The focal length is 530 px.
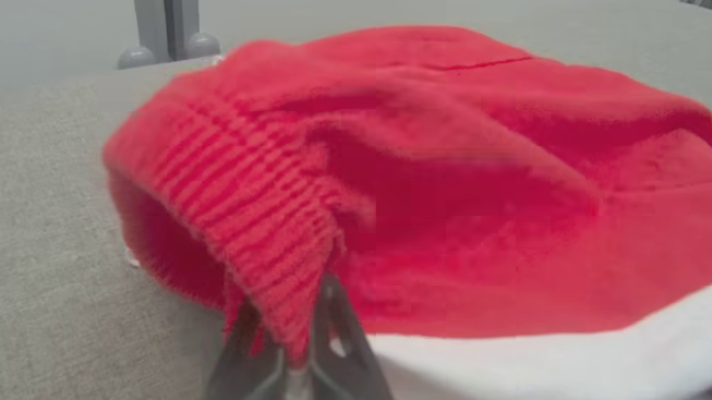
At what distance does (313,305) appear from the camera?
0.09m

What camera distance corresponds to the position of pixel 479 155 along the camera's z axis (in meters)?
0.13

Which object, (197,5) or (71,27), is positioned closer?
(71,27)

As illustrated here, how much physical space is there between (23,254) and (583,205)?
0.17 meters

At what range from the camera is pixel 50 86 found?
25.5cm

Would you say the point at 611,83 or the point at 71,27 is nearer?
the point at 611,83

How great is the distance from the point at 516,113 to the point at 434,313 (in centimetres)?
6.9

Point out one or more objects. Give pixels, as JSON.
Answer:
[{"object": "garment", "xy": [263, 204]}]

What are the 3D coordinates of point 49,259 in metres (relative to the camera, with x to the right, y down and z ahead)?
(-0.098, 0.019, 0.162)

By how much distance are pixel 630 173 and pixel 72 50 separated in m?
0.51

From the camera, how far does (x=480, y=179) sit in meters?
0.14

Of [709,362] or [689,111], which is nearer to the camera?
[709,362]

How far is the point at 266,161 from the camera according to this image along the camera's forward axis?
100 mm

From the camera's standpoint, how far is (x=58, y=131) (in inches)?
8.72

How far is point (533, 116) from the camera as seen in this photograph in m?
0.17

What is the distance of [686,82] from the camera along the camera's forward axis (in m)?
0.36

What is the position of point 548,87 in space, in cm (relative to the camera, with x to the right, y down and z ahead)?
(6.3, -3.7, 18.7)

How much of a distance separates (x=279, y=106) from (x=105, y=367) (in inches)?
3.46
